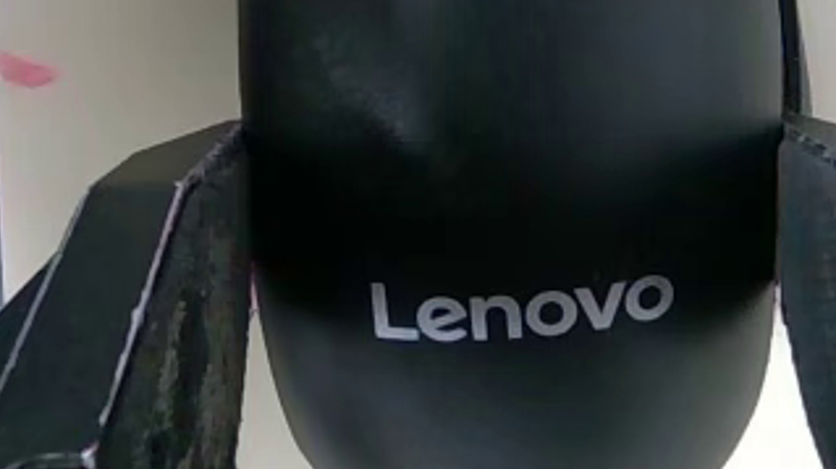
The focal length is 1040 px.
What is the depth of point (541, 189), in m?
0.09
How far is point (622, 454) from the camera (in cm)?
9.0
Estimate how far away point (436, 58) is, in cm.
8.7
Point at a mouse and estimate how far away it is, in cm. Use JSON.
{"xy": [512, 11], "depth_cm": 8.7}
